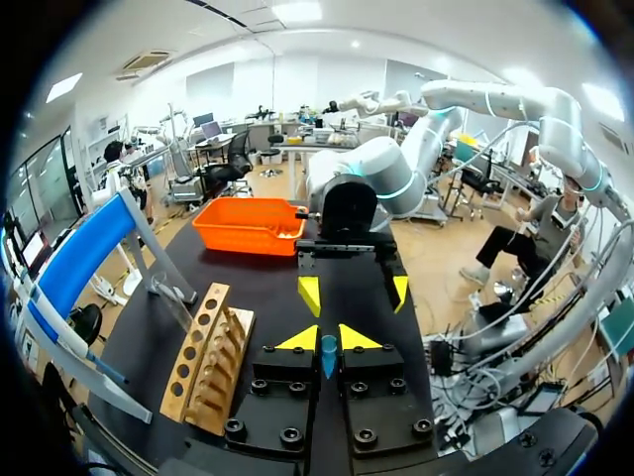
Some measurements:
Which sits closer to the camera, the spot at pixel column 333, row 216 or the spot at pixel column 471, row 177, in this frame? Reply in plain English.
Measured from the camera, the closer of the spot at pixel column 333, row 216 and the spot at pixel column 471, row 177 is the spot at pixel column 333, row 216.
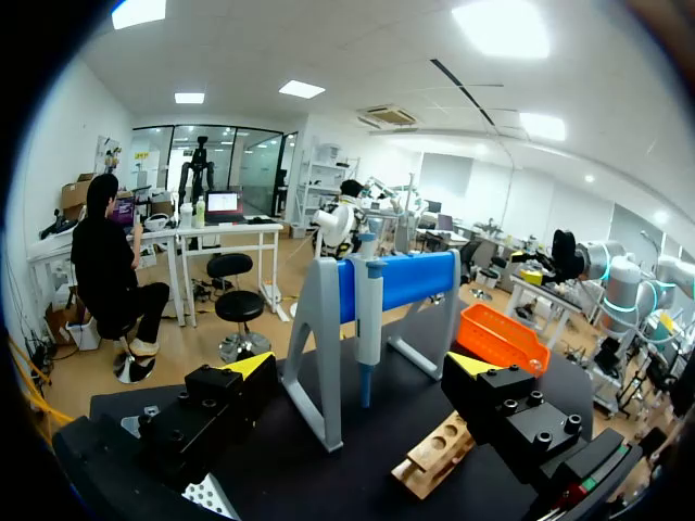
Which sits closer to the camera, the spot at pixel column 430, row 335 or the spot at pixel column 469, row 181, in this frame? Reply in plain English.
Measured from the camera, the closer of the spot at pixel column 430, row 335 and the spot at pixel column 469, row 181 is the spot at pixel column 430, row 335.
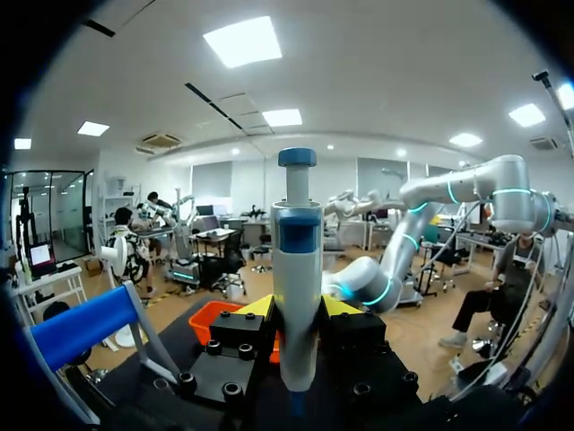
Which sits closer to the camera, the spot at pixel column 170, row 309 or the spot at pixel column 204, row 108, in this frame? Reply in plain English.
Measured from the camera, the closer of the spot at pixel column 170, row 309 and the spot at pixel column 204, row 108 is the spot at pixel column 170, row 309.
